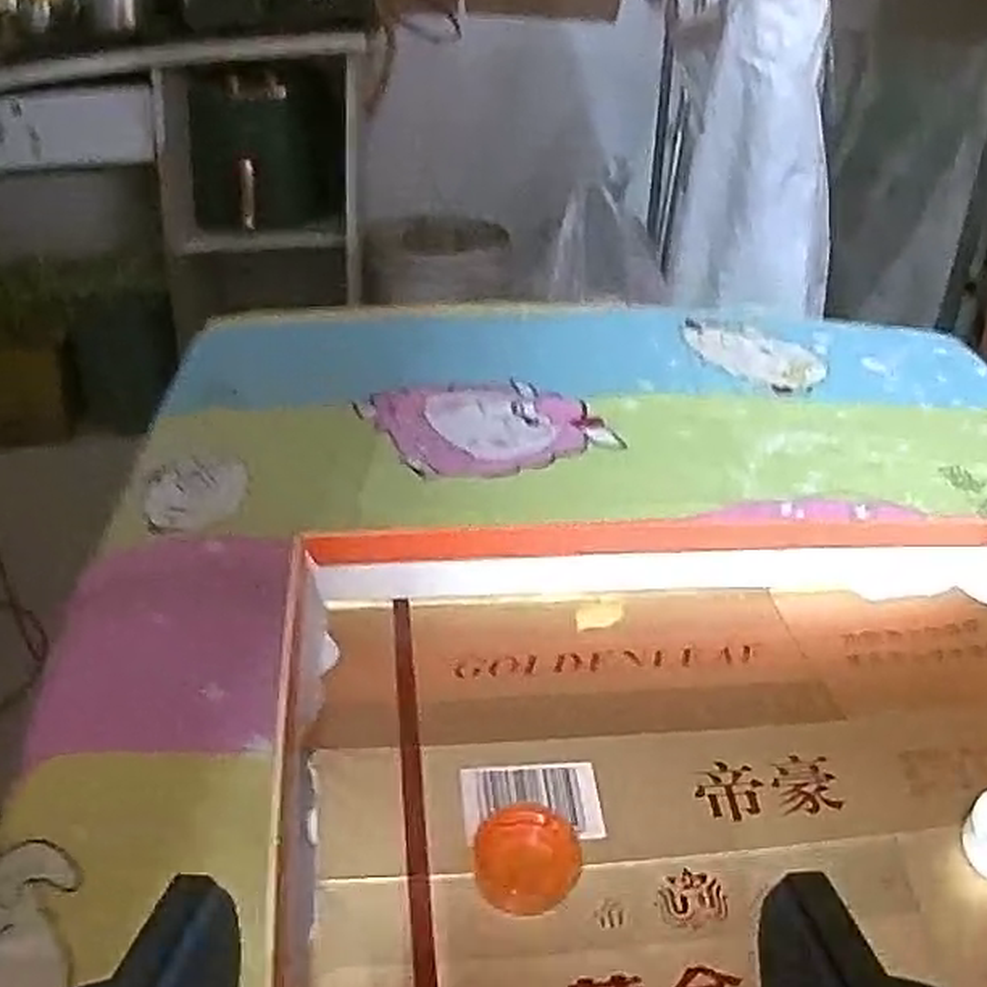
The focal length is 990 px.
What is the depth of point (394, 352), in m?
0.570
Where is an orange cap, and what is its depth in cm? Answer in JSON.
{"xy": [520, 855], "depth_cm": 26.7}
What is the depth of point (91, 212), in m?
1.675
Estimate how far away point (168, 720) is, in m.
0.323
